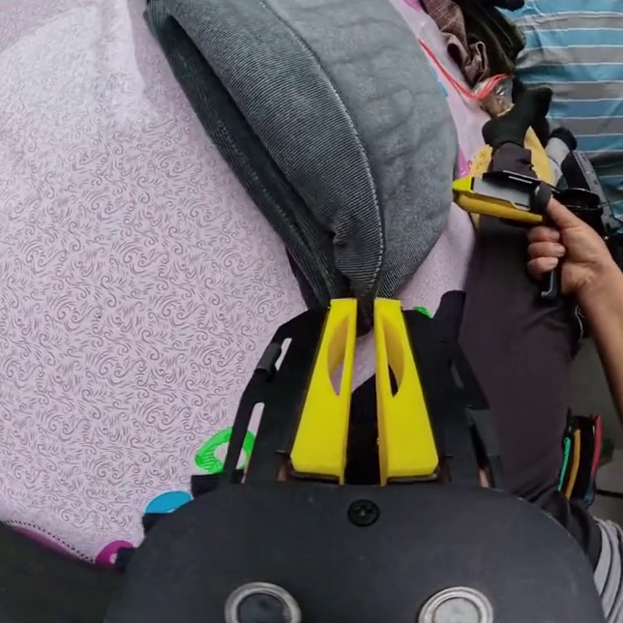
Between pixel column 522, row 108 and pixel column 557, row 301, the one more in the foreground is pixel column 557, row 301.
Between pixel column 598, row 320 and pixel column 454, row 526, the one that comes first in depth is pixel column 454, row 526.
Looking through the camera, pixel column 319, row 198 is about 15.9 centimetres away.
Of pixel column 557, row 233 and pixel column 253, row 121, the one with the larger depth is pixel column 557, row 233.
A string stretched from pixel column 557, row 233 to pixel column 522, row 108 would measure 45.2 centimetres.
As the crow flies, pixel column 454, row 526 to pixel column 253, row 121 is 19.4 centimetres.
